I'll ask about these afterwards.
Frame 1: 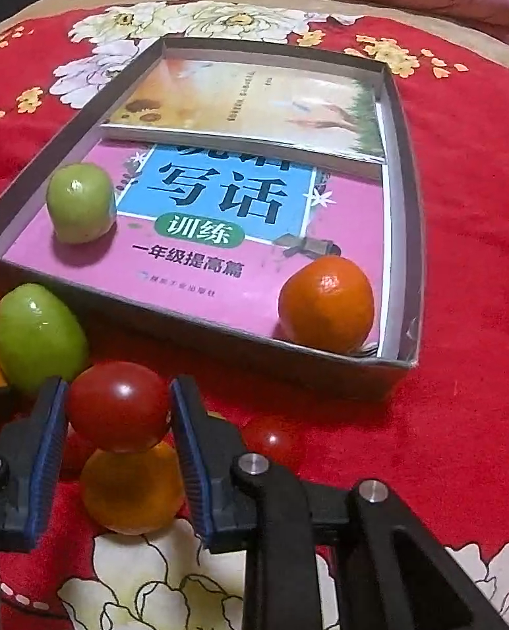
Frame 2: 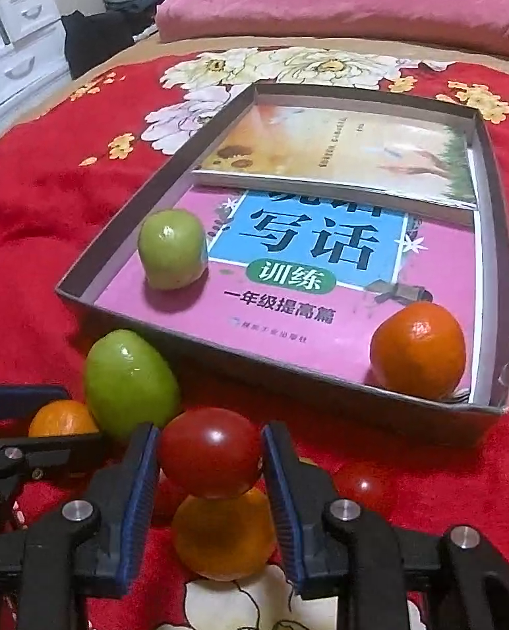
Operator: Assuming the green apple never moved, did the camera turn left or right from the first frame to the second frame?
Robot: left
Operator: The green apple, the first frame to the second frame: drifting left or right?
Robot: right
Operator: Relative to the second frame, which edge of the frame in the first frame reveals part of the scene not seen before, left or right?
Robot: right
